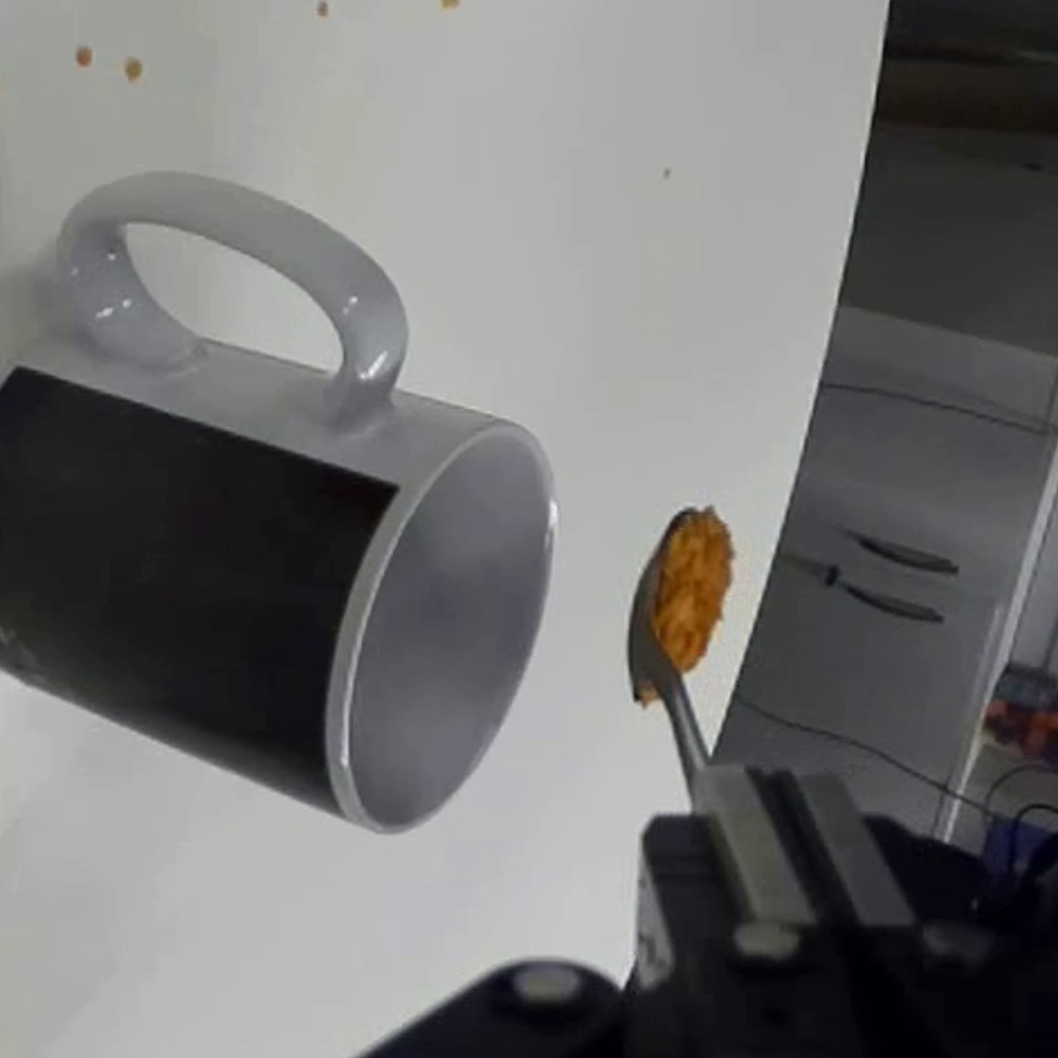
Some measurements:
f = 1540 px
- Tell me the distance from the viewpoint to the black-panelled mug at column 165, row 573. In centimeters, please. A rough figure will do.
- 29 centimeters
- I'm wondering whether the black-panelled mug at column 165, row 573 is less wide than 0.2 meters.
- yep
